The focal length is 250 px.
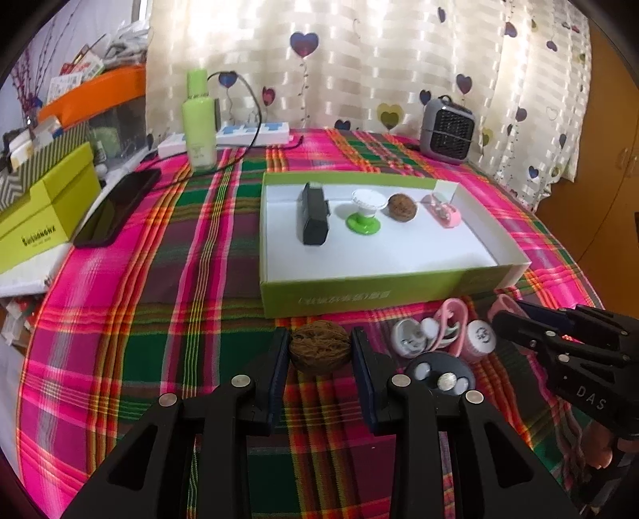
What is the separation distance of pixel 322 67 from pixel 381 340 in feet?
1.816

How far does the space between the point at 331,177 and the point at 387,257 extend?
10.3cm

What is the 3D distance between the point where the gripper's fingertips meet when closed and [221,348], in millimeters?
63

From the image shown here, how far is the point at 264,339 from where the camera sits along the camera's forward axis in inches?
5.81

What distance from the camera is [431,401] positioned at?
2.56 inches

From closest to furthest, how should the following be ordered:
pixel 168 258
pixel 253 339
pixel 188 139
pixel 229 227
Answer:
pixel 253 339 < pixel 168 258 < pixel 229 227 < pixel 188 139

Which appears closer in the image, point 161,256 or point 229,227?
point 161,256

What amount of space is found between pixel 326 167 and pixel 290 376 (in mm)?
283

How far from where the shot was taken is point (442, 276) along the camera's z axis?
0.154 meters

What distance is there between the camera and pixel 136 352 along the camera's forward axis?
127 mm

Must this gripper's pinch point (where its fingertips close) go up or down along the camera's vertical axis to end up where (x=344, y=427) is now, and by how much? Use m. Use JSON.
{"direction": "down", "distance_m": 0.050}

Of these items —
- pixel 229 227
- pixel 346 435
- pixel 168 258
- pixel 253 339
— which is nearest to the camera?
pixel 346 435

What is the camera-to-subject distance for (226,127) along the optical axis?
40.1 cm

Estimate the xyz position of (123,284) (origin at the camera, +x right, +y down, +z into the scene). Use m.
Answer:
(-0.169, 0.011, 0.162)

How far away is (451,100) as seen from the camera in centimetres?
38.3

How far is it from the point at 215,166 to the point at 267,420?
361mm

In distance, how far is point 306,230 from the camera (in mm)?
197

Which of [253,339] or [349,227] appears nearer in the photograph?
[253,339]

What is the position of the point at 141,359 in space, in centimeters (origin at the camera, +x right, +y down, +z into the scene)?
(-11.8, 5.8, 12.5)

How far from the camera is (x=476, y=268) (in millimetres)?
156

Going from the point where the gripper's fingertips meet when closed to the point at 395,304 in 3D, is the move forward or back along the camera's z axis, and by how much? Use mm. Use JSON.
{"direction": "forward", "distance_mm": 38}

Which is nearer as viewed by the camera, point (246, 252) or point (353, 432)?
point (353, 432)

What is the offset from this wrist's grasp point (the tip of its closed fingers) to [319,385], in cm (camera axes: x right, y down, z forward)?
(0.0, 3.1, 0.0)

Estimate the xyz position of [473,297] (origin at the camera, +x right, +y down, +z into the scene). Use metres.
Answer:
(0.134, 0.022, 0.183)

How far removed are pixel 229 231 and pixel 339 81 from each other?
472 mm

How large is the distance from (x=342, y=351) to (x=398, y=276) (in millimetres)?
64

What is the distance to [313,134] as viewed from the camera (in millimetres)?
454
